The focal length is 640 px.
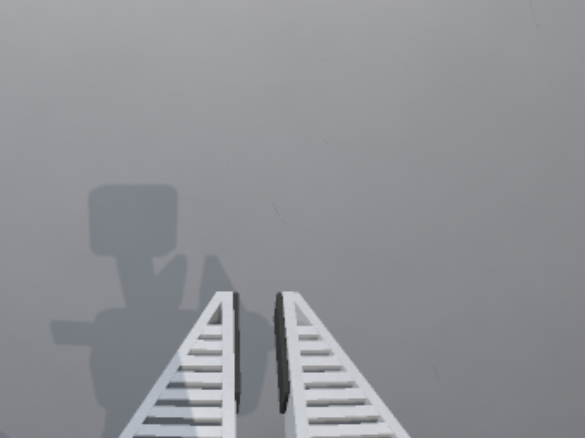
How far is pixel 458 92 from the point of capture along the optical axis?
298 mm

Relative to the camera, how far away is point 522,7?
278 mm

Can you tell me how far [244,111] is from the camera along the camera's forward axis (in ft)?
0.961

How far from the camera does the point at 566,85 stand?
0.301 meters

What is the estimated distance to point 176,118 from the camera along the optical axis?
292 mm

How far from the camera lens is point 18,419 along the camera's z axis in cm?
39.3
